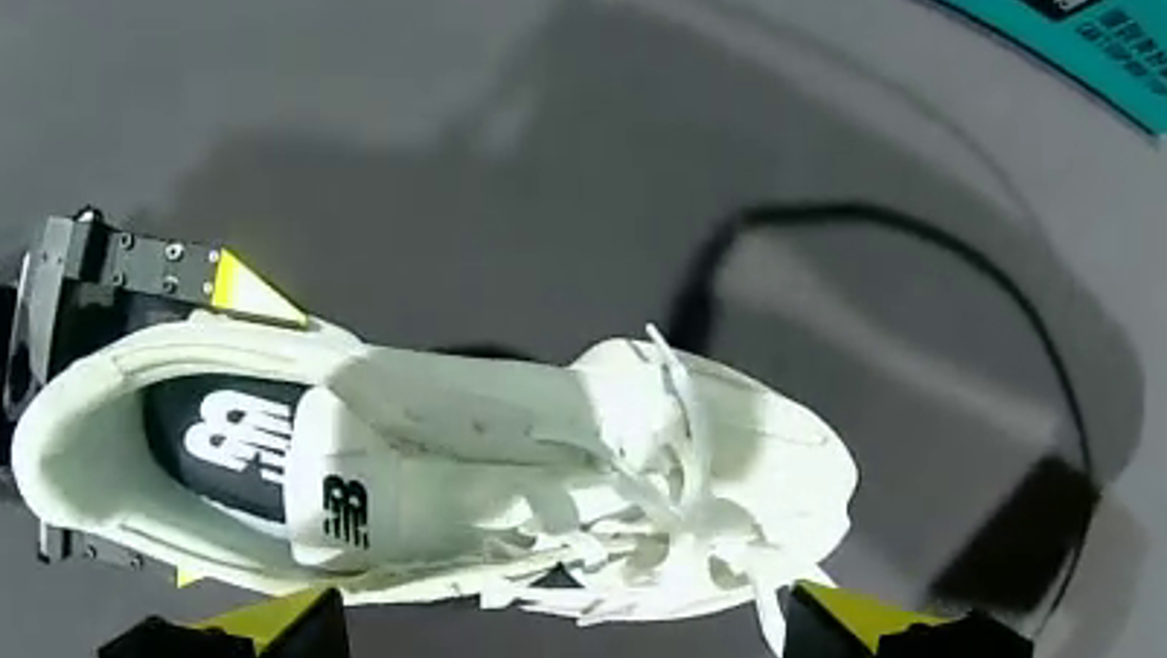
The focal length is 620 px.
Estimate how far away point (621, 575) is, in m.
0.186
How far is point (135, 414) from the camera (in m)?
0.180
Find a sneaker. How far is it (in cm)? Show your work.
Pixel: (464, 467)
Endpoints: (427, 602), (439, 352)
Span in pixels = √((439 − 427)² + (602 − 352)²) = 250 px
True span ≈ 7.0 cm
Distance from the camera = focal length × true span / span in pixels = 620 × 7.0 / 250 = 17.4 cm
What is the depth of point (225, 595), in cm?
23.5
